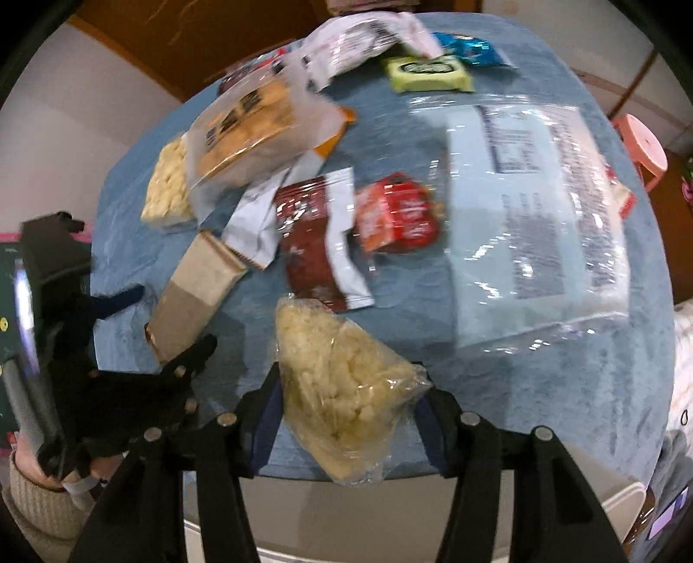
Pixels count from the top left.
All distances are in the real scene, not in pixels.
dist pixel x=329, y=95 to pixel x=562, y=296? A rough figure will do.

I get 213 millimeters.

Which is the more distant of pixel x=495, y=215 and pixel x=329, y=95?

Pixel x=329, y=95 is further.

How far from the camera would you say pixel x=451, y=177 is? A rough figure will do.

Depth: 138 millimeters.

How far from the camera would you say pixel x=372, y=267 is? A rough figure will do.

Approximately 147 millimeters.

